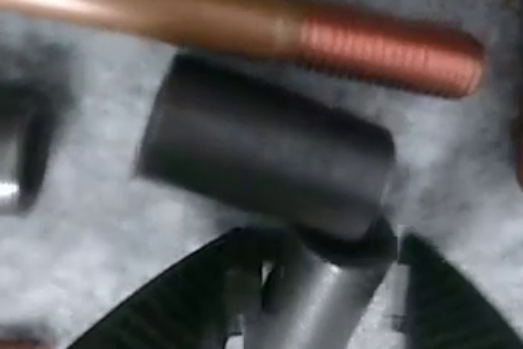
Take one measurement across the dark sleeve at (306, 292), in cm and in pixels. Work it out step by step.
Real size ~ 1.7 cm
Edge pixels: (269, 271), (359, 322)
Apparent size = sqrt((359 - 269)**2 + (322 - 271)**2) = 103 px
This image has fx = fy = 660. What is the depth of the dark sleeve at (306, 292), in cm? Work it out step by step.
Distance = focal length * real size / apparent size = 660 * 1.7 / 103 = 10.9 cm
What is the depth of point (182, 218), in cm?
11.5
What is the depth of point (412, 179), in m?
0.113
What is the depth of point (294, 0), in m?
0.086
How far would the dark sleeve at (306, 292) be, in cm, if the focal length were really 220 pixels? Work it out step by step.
Distance = focal length * real size / apparent size = 220 * 1.7 / 103 = 3.6 cm
